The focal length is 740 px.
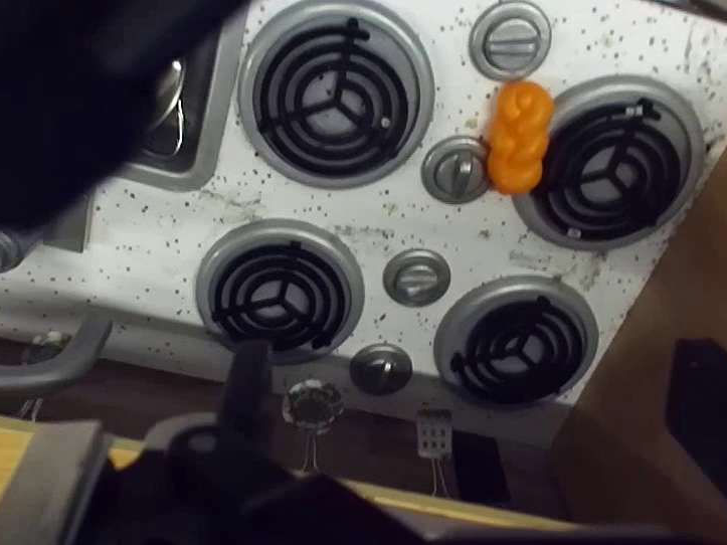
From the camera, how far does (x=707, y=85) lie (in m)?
0.50

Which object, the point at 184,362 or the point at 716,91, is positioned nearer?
the point at 716,91

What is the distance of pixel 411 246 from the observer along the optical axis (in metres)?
0.57

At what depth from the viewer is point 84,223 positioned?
0.55 metres

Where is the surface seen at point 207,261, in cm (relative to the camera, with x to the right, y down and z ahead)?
(-12.1, -0.8, 56.8)

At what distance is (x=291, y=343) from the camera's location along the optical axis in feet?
1.97

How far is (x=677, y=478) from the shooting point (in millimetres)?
510

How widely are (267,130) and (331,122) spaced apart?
4.4 cm

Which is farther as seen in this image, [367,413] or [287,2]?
[367,413]

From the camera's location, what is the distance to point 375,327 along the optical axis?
607 millimetres

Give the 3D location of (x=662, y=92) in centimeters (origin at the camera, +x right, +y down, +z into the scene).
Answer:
(19.8, -12.0, 49.5)

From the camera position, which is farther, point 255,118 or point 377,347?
point 377,347

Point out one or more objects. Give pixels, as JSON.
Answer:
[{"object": "black stove ring", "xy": [610, 166]}]

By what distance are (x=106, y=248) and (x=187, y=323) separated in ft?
0.29

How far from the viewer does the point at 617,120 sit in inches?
19.73

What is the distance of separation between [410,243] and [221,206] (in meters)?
0.15

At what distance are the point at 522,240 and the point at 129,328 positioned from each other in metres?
0.32

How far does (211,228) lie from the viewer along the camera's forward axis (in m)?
0.56
